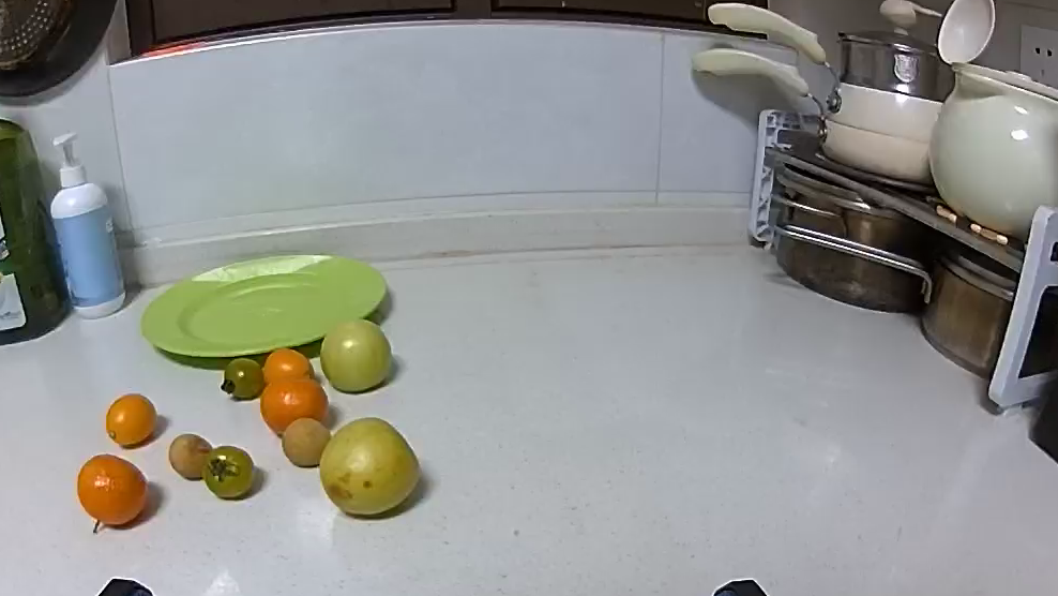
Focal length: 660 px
check: width of the large yellow-green fruit near x=366, y=460 < 0.09 metres? Answer: Yes
Given the large yellow-green fruit near x=366, y=460 and the green plate, return the one farther from the camera. Answer: I think the green plate.
